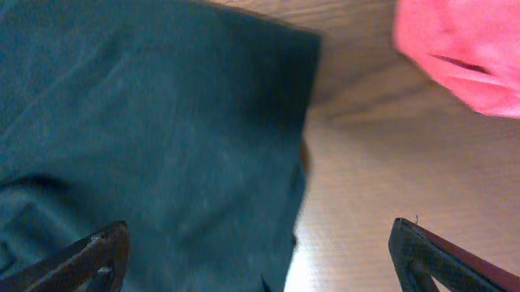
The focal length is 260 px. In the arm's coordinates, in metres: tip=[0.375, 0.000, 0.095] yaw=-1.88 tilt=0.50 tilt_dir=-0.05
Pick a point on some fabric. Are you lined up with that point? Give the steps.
Fabric: pixel (156, 88)
Spot straight below the gripper: (277, 198)
Error right in the image: about -0.098 m
Error up in the image: about 0.086 m
Image right, in the arm's axes = (cos(yaw), sin(yaw)) = (cos(-1.88), sin(-1.88)) = (-0.304, -0.953)
Image up, in the arm's axes = (-sin(yaw), cos(yaw)) = (0.953, -0.304)
Move = error right * image right + error up * image up = -0.098 * (-0.304, -0.953) + 0.086 * (0.953, -0.304) = (0.112, 0.067) m
Target = tip + move = (0.375, 0.000) + (0.112, 0.067) = (0.487, 0.067) m
Distance to move = sqrt(0.112^2 + 0.067^2) = 0.131 m
Lined up (within 0.02 m)? 0.131 >= 0.02, so no
